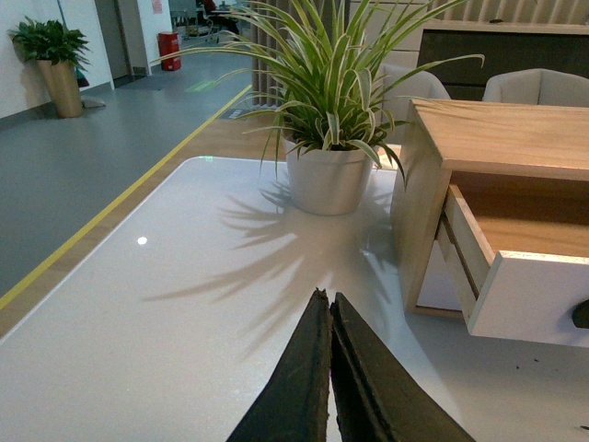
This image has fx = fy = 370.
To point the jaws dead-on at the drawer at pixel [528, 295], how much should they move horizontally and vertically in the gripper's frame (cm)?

Right 15.6 centimeters, then down 10.1 centimeters.

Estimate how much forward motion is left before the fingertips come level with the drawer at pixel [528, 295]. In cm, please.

About 12.0 centimeters.

